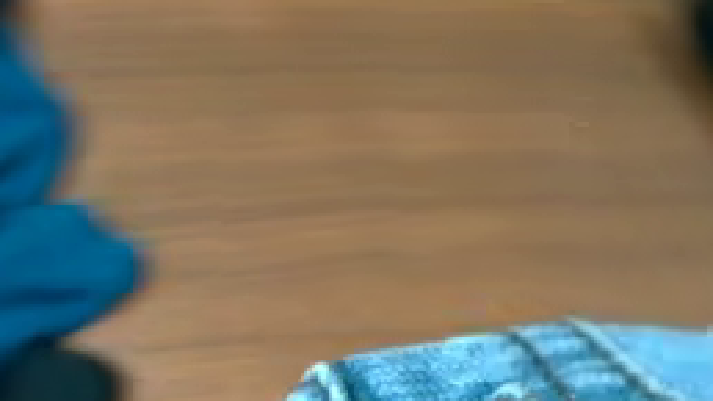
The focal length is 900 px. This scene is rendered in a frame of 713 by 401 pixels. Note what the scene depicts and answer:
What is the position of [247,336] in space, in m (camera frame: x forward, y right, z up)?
(0.581, -0.070, -0.088)

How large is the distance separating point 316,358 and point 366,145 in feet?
0.608

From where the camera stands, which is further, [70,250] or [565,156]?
[565,156]

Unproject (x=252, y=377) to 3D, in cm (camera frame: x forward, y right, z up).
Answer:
(56.4, -6.5, -11.2)

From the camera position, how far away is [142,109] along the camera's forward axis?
0.688 m

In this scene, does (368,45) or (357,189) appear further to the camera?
(368,45)

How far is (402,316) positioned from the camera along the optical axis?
0.601m

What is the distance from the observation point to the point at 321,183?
662 mm

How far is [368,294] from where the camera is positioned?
1.999 feet

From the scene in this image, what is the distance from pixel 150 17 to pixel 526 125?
1.038 feet

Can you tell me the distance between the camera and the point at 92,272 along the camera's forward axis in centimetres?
57.8

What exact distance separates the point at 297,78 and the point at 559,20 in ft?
0.810

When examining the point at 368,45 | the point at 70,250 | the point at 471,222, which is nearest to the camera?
the point at 70,250

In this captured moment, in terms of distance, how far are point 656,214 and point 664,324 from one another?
9.9 centimetres

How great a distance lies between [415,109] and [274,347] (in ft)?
0.781

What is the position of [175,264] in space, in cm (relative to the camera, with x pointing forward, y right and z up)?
(60.9, -12.1, -4.4)

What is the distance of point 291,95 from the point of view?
713mm

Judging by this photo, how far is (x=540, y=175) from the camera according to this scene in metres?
0.689

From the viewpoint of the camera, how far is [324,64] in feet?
2.413

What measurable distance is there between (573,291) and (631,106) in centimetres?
19.9

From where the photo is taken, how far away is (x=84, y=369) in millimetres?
542

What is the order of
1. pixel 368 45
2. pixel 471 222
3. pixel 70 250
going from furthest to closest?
pixel 368 45 → pixel 471 222 → pixel 70 250
